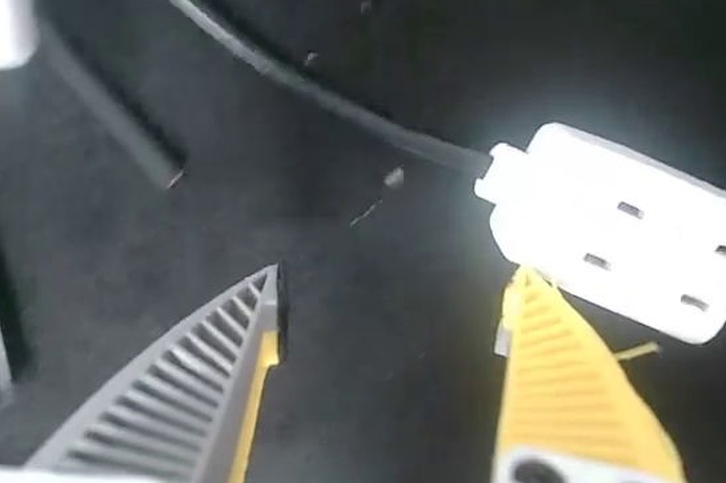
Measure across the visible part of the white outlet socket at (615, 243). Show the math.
Physical span ≈ 3.3 cm
Opposite edges: (590, 302), (653, 160)
Apparent span = √((653 - 590)² + (302 - 160)²) = 155 px
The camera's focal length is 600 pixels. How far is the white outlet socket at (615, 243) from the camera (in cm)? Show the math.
Depth = focal length × physical span / apparent span = 600 × 3.3 / 155 = 12.8 cm
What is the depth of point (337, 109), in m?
0.131
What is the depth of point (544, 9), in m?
0.124
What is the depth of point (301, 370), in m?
0.153
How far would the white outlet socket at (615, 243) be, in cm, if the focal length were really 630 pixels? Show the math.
Depth = focal length × physical span / apparent span = 630 × 3.3 / 155 = 13.4 cm
